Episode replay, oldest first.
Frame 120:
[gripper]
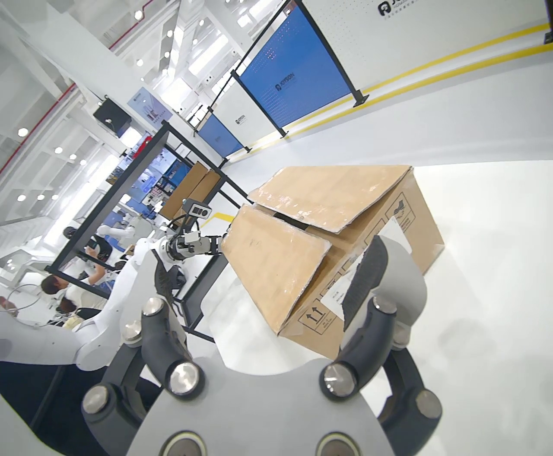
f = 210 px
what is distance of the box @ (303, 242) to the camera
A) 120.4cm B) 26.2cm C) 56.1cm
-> B)
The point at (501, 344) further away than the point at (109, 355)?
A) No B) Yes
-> A)
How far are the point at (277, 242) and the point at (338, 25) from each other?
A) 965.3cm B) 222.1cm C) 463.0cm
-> B)
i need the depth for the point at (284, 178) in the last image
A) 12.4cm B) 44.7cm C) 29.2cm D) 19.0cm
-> B)
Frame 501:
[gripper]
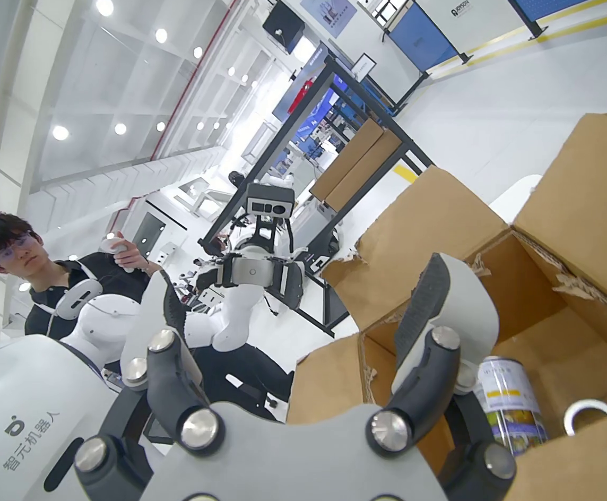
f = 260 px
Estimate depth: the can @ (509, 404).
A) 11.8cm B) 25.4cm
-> B)
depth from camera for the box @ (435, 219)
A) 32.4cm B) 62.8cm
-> A)
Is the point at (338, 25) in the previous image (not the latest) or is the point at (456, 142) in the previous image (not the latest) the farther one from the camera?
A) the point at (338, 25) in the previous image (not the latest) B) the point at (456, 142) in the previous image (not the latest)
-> A)
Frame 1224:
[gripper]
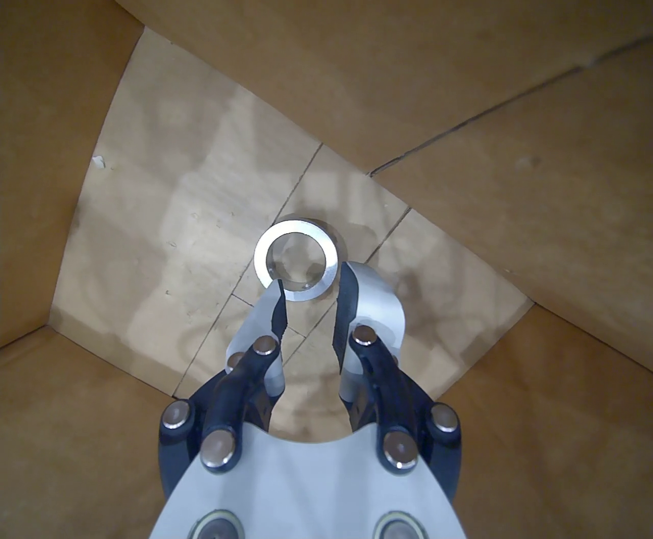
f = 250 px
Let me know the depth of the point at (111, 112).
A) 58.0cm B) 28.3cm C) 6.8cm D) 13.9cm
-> D)
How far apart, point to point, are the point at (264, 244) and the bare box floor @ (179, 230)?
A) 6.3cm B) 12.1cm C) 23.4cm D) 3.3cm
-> A)
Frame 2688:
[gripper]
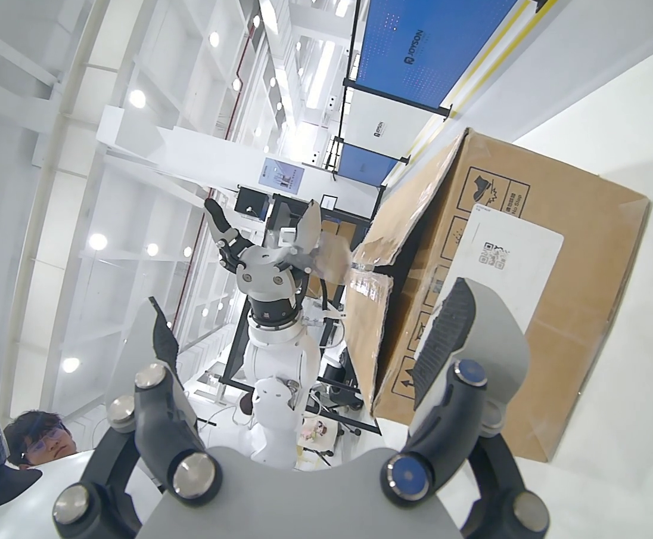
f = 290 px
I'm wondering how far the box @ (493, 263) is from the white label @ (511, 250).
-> 1.7cm
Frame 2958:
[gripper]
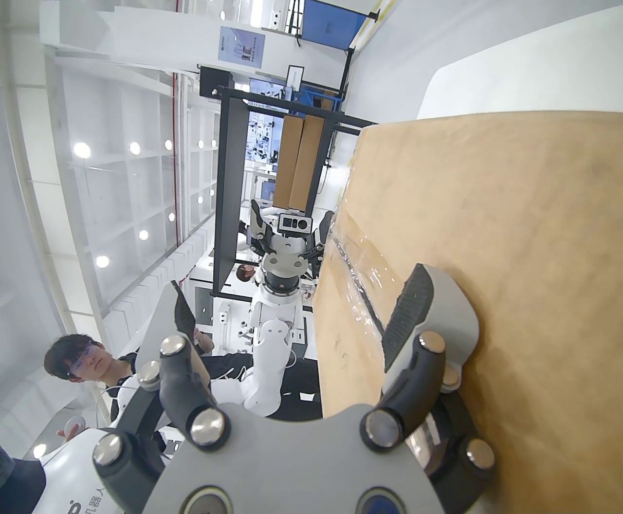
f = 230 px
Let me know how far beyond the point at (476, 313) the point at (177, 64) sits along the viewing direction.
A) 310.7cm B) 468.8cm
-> A)
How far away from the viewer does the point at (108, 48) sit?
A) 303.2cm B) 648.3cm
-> A)
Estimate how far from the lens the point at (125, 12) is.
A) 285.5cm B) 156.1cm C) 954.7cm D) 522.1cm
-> A)
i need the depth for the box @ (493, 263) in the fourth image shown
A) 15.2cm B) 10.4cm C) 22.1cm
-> C)
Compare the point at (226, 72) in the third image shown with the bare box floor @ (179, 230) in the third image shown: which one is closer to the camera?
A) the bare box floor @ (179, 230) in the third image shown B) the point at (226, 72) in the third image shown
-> B)
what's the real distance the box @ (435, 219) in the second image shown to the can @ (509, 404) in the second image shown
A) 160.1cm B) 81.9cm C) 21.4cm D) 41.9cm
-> C)
